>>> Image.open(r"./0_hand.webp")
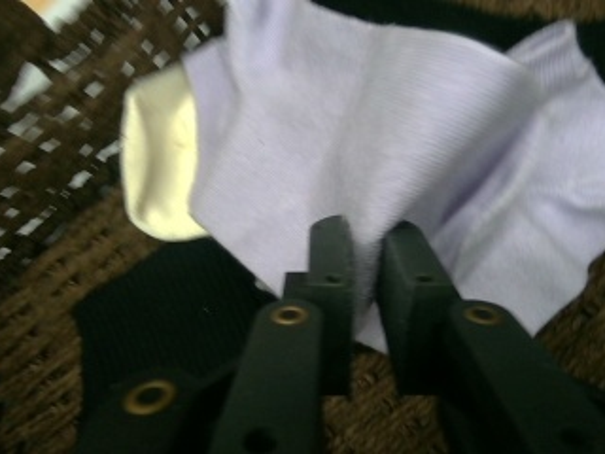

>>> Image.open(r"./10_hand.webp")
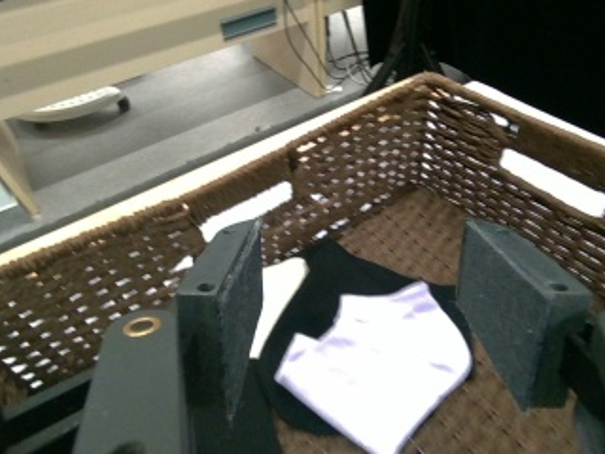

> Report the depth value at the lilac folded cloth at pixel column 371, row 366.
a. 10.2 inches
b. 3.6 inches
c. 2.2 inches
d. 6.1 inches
a
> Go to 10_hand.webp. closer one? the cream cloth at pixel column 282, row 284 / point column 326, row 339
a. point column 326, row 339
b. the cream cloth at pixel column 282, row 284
a
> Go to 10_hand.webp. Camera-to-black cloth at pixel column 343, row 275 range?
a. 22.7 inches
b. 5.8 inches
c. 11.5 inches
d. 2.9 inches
c
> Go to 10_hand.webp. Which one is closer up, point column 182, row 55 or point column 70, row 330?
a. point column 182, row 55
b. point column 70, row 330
b
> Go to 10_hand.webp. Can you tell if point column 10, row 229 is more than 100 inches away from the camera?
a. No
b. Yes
a
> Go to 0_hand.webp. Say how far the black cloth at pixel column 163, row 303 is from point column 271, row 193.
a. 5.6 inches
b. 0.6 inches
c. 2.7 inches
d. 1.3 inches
c
